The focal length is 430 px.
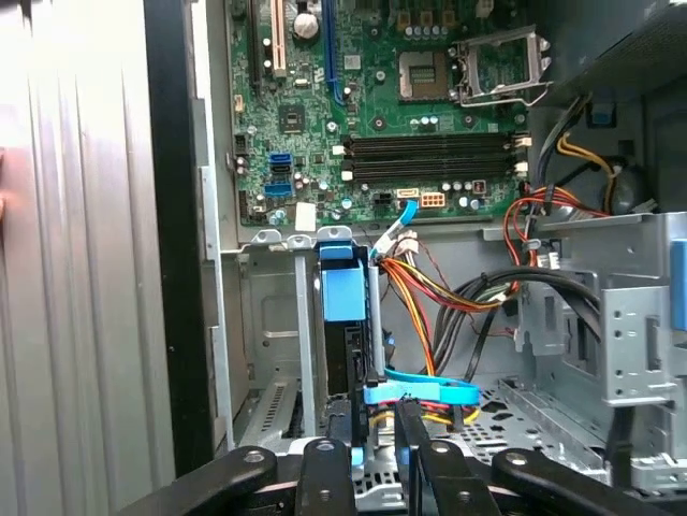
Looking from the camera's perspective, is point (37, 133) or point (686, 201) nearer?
point (686, 201)

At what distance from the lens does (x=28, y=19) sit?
36.0cm

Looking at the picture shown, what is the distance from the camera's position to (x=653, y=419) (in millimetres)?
229

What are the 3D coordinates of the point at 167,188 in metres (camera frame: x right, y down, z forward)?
(-0.080, -0.034, 0.194)

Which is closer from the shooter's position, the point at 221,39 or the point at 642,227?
the point at 642,227

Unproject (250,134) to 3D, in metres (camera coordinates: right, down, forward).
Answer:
(-0.077, -0.106, 0.351)

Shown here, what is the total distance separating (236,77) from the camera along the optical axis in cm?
35.0

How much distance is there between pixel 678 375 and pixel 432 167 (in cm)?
21.8

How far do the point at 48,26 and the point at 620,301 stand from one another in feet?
1.560

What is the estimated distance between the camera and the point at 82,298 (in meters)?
0.369

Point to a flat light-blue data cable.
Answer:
(424, 386)

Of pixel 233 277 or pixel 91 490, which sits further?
pixel 91 490

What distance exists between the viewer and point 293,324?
37.2cm

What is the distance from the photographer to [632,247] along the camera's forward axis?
24.1 centimetres

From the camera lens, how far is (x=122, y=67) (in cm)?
36.3

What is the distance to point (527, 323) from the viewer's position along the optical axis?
1.047 ft

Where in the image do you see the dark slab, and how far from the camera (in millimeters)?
(341, 355), 221 millimeters

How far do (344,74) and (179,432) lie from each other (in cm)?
29.4

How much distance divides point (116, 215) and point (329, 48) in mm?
231
